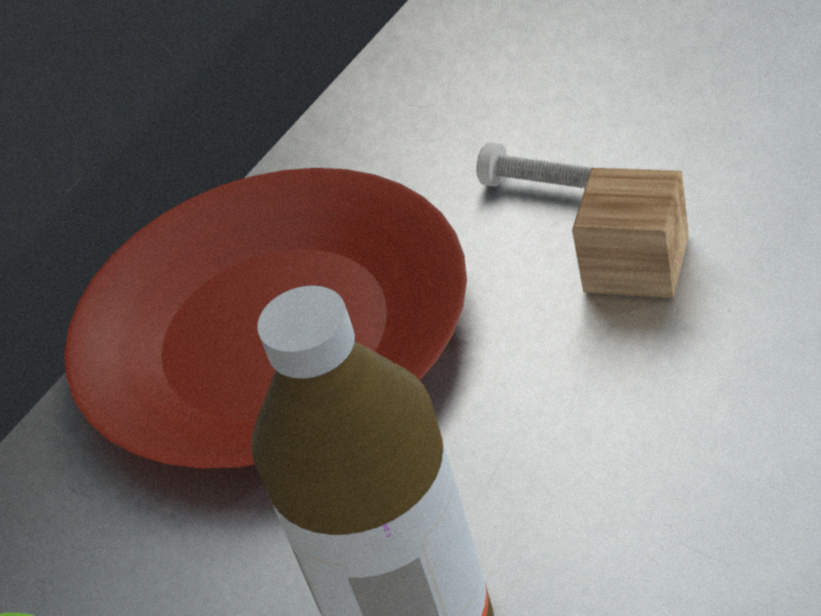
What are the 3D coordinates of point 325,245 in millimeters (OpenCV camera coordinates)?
(-45, -33, 809)

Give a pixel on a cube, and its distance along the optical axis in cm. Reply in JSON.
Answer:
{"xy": [631, 232], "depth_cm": 71.3}

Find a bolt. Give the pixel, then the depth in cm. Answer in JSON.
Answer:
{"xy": [526, 168], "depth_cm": 80.3}

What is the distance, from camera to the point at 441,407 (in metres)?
0.720

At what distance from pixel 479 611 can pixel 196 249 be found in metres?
0.295

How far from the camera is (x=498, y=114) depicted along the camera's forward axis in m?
0.865

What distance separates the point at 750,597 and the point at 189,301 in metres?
0.334

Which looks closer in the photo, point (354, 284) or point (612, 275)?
point (612, 275)

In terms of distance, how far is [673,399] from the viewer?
2.278 feet

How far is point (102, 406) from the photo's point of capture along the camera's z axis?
739 mm

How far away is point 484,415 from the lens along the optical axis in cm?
71.1

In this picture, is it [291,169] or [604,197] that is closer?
[604,197]

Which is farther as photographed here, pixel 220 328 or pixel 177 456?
pixel 220 328

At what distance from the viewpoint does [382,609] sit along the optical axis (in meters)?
0.570

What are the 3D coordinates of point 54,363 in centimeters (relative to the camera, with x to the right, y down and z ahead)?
(-24.2, 3.8, 104.6)

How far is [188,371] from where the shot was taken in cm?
76.6

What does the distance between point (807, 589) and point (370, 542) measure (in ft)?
0.617

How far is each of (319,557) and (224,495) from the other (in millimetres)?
165

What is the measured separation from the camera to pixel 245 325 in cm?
78.1
